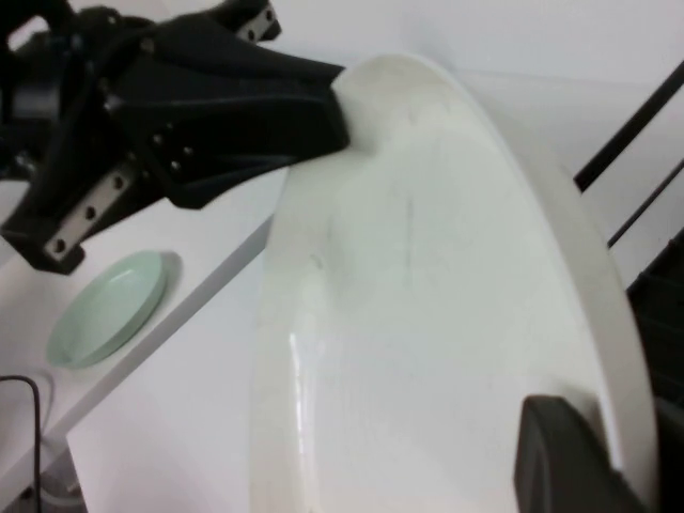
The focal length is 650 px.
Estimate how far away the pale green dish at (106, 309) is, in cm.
70.5
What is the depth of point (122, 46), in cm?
20.2
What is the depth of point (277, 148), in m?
0.206
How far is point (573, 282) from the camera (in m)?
0.098
